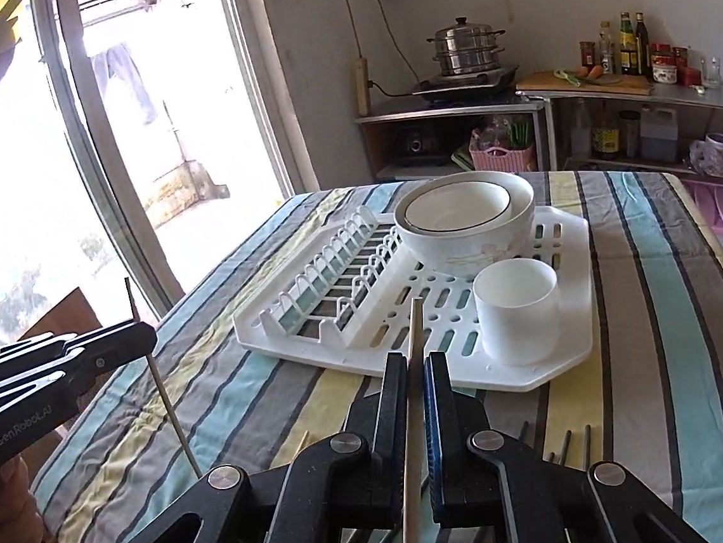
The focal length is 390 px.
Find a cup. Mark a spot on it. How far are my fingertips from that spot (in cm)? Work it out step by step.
Where the fingertips would meet: at (414, 374), depth ≈ 12.9 cm
Cup: at (514, 291), depth ≈ 31.6 cm
Forward = object depth - fingertip depth = 31.6 - 12.9 = 18.7 cm
Right of the fingertips ≈ 8.4 cm
Down from the fingertips ≈ -1.6 cm
Straight-line distance = sqrt(forward^2 + right^2 + down^2) = sqrt(18.7^2 + 8.4^2 + (-1.6)^2) = 20.6 cm
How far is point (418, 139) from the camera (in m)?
1.510
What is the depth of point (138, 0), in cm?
200.2
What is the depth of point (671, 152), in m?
1.199
